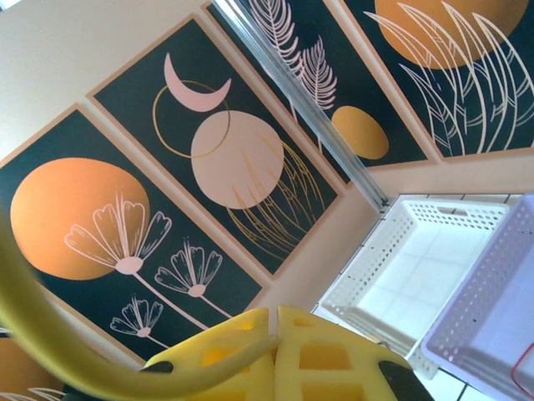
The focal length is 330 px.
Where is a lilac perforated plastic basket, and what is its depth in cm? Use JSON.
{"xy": [481, 334], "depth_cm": 52.3}
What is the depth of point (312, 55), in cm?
78.0
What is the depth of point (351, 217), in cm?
100.4
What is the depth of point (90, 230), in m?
0.702
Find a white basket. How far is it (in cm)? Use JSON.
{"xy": [412, 263], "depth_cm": 72.9}
